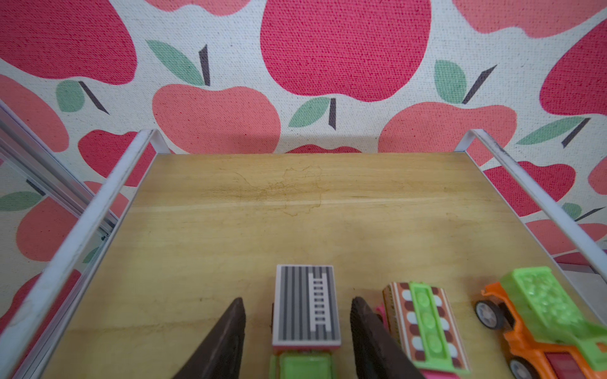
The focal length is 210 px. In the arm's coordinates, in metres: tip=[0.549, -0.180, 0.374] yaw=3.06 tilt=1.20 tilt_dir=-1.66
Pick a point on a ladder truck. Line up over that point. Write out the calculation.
Ladder truck: pixel (307, 305)
Spot straight below the gripper: (297, 307)
Gap right in the image ≈ 0.003 m
Gap up in the image ≈ -0.002 m
Image right, in the arm's axes = (cos(yaw), sin(yaw)) = (cos(3.06), sin(3.06)) = (-0.997, 0.082)
Image up, in the arm's axes = (-sin(yaw), cos(yaw)) = (-0.082, -0.997)
Move = gap right × image right + gap up × image up = 0.003 × (-0.997, 0.082) + (-0.002) × (-0.082, -0.997) = (-0.003, 0.002) m
Target = tip + move = (0.549, -0.180) + (-0.003, 0.002) = (0.546, -0.178) m
Length of the move = √((-0.003)² + 0.002²) = 0.004 m
Lined up to begin with (within 0.02 m)? 0.004 < 0.02, so yes
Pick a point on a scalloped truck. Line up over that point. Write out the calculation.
Scalloped truck: pixel (427, 324)
Spot straight below the gripper: (297, 307)
Gap right in the image ≈ 0.053 m
Gap up in the image ≈ -0.008 m
Image right, in the arm's axes = (cos(yaw), sin(yaw)) = (cos(3.06), sin(3.06)) = (-0.997, 0.082)
Image up, in the arm's axes = (-sin(yaw), cos(yaw)) = (-0.082, -0.997)
Move = gap right × image right + gap up × image up = 0.053 × (-0.997, 0.082) + (-0.008) × (-0.082, -0.997) = (-0.052, 0.012) m
Target = tip + move = (0.549, -0.180) + (-0.052, 0.012) = (0.497, -0.168) m
Length of the move = √((-0.052)² + 0.012²) = 0.053 m
Lined up to begin with (within 0.02 m)? 0.053 ≥ 0.02, so no
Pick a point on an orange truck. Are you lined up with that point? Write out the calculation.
Orange truck: pixel (541, 324)
Spot straight below the gripper: (297, 307)
Gap right in the image ≈ 0.108 m
Gap up in the image ≈ -0.006 m
Image right, in the arm's axes = (cos(yaw), sin(yaw)) = (cos(3.06), sin(3.06)) = (-0.997, 0.082)
Image up, in the arm's axes = (-sin(yaw), cos(yaw)) = (-0.082, -0.997)
Move = gap right × image right + gap up × image up = 0.108 × (-0.997, 0.082) + (-0.006) × (-0.082, -0.997) = (-0.107, 0.015) m
Target = tip + move = (0.549, -0.180) + (-0.107, 0.015) = (0.442, -0.165) m
Length of the move = √((-0.107)² + 0.015²) = 0.108 m
Lined up (within 0.02 m)? 0.108 ≥ 0.02, so no
